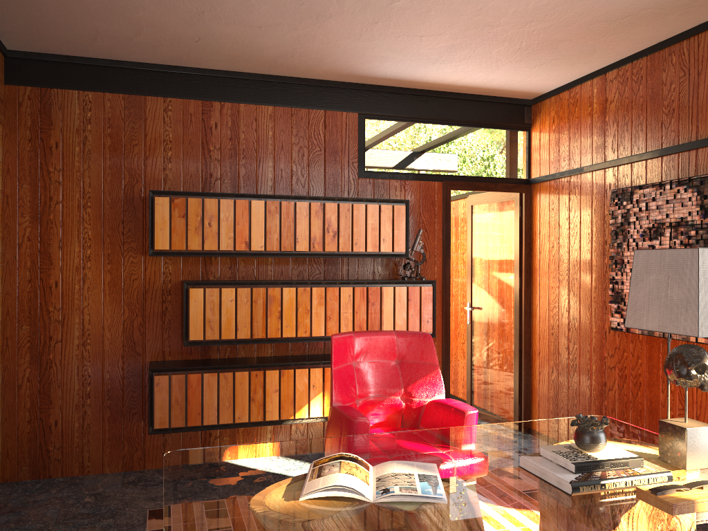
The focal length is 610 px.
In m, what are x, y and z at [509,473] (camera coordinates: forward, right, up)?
(1.98, 0.50, -0.67)

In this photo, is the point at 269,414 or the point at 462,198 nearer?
the point at 269,414

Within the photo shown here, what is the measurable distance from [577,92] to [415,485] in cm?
329

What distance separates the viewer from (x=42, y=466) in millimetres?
3721

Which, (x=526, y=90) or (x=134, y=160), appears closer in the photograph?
(x=134, y=160)

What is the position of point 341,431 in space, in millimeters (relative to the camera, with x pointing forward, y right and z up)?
(2730, -57, -737)

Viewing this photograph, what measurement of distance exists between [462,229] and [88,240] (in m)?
3.35

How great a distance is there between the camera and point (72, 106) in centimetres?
376

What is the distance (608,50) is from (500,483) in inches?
110

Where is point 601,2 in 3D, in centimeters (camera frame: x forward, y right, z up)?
(295, 119, 127)

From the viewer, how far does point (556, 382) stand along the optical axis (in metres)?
4.41

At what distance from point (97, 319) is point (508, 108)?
10.7ft

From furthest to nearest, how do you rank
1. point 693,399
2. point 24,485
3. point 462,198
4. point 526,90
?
point 462,198 > point 526,90 > point 24,485 > point 693,399

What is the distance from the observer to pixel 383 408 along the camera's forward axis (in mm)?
3217

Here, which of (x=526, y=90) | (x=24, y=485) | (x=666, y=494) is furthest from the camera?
(x=526, y=90)

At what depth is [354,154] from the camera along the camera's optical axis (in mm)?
4301

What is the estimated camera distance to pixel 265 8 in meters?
3.04

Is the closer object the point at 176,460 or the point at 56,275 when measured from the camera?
the point at 176,460

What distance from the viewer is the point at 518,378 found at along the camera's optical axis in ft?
15.7

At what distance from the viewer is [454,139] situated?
4.56m

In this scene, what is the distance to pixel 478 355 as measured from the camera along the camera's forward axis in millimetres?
5226

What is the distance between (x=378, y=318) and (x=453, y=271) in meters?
2.14

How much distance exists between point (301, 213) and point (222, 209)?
49 centimetres
